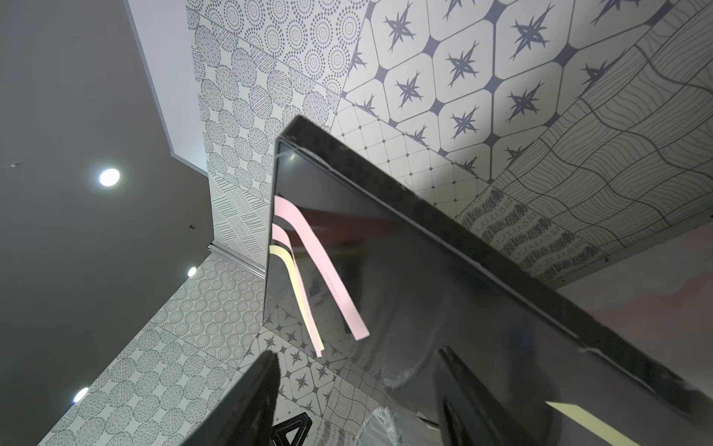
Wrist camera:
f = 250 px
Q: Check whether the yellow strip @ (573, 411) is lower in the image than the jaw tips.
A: yes
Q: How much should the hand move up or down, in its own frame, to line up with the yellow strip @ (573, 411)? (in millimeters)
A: down: 66 millimeters
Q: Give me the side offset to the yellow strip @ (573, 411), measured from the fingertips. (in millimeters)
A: right: 124 millimeters
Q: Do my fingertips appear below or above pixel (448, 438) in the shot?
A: above
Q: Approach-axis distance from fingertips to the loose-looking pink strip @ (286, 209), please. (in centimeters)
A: 5.3 centimeters
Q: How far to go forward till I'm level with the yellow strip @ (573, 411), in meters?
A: 0.019 meters
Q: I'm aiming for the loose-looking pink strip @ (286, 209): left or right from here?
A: left
